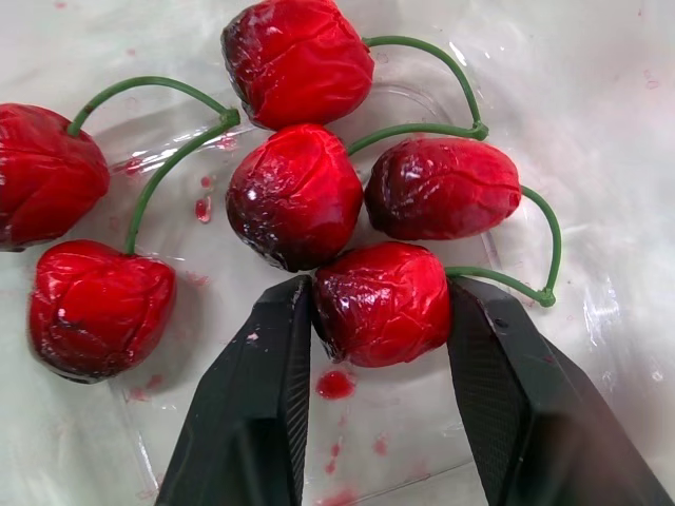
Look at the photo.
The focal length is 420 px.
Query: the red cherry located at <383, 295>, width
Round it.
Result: 1 inch or so.
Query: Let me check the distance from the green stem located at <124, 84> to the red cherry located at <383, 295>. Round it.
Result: 3 inches or so.
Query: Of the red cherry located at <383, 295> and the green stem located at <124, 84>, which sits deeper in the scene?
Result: The green stem, by depth.
